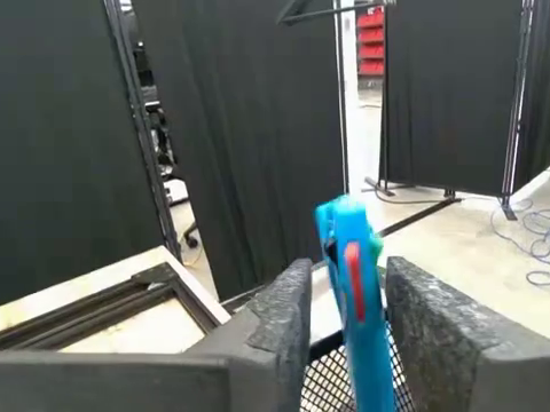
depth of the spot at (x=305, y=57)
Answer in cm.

The spot at (x=305, y=57) sits about 143.7 cm away.

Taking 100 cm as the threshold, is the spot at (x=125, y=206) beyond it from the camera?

yep

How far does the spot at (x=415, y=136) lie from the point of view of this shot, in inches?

Maybe 98.7 in.

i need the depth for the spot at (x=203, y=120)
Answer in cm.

135.8 cm from the camera.

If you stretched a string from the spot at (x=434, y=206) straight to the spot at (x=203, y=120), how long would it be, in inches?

About 67.1 in, straight-line.

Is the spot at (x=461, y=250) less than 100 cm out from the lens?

nope

